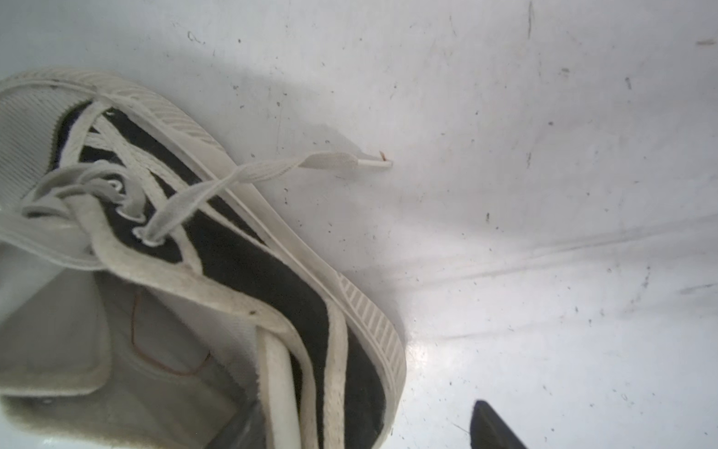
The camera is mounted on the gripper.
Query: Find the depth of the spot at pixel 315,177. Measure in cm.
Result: 16.8 cm
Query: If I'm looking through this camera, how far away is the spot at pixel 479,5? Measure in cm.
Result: 14.7 cm
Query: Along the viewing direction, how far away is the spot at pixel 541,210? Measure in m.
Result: 0.153 m
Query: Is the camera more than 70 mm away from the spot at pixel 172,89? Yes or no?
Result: yes
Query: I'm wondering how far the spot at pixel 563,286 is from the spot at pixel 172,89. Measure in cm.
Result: 22.9 cm
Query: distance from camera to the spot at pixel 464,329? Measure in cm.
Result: 16.7 cm
